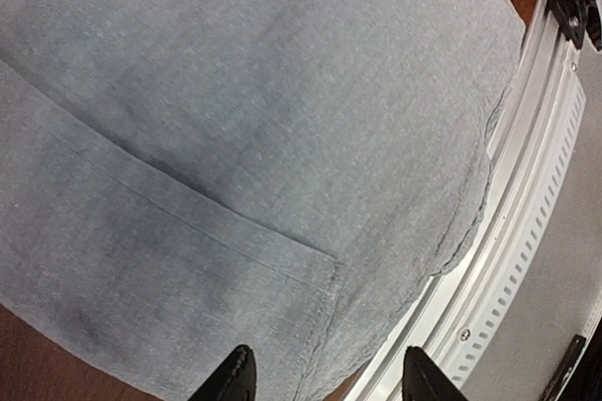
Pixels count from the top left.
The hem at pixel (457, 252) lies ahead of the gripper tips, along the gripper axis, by 89 mm.
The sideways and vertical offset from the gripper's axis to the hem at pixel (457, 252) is 75 mm right and 21 mm down.
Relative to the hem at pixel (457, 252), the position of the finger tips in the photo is lower.
